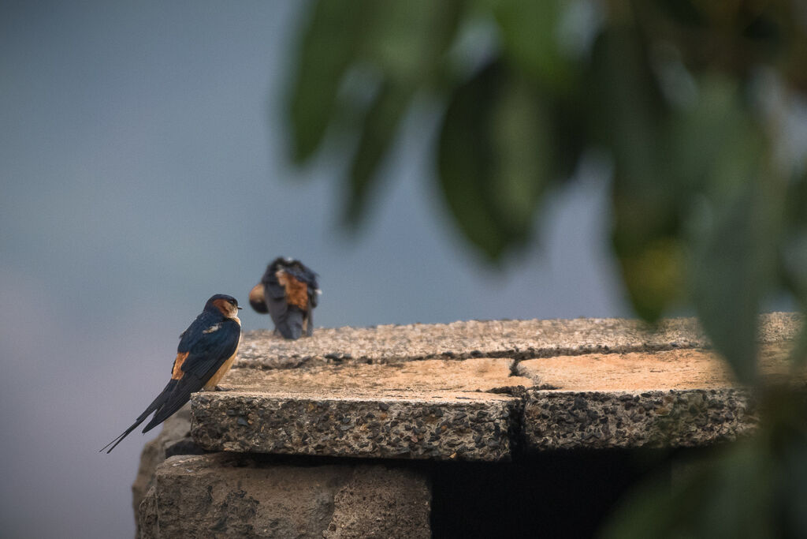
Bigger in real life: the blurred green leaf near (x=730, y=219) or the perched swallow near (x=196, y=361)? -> The perched swallow.
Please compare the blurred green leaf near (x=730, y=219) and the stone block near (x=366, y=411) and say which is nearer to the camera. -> The blurred green leaf.
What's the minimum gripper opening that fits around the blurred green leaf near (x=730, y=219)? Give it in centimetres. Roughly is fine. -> 4 centimetres.
